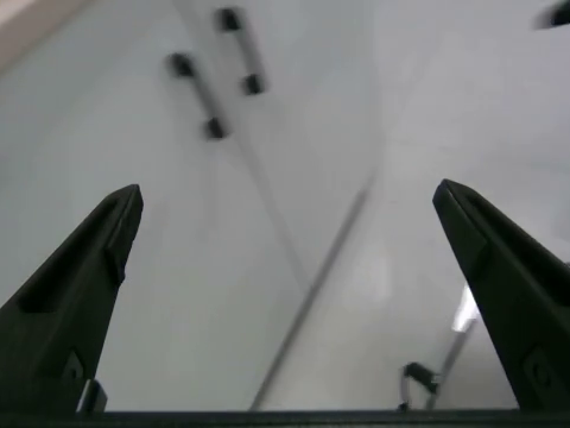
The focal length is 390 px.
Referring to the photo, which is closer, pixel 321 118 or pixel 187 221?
pixel 187 221

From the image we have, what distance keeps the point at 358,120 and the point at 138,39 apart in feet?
1.705

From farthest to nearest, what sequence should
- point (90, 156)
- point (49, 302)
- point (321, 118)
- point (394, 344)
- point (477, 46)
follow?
point (477, 46), point (394, 344), point (321, 118), point (90, 156), point (49, 302)

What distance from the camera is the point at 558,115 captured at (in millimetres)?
1085

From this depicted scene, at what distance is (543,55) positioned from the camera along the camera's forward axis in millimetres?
1233

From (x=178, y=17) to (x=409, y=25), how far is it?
4.329ft

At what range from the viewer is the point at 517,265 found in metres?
0.094

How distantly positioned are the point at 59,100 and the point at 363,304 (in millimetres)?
744

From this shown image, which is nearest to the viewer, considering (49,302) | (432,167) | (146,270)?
(49,302)

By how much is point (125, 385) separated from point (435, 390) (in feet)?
1.942

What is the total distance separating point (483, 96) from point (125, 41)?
113.2cm

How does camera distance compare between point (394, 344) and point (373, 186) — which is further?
point (373, 186)

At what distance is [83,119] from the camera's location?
0.305 metres

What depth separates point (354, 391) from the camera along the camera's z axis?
78.0 cm

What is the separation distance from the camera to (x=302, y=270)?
0.711 m

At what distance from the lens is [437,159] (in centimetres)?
107.3

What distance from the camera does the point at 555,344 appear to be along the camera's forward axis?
8.0 cm

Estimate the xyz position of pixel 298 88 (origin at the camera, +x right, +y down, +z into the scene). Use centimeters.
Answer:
(1.9, -18.0, 56.7)

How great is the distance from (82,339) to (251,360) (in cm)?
57.5

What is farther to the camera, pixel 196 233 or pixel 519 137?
pixel 519 137

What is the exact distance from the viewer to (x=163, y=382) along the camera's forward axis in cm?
45.2

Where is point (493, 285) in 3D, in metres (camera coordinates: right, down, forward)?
(0.053, 0.018, 0.102)

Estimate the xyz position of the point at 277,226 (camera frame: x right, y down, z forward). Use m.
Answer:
(-0.013, 0.019, 0.599)
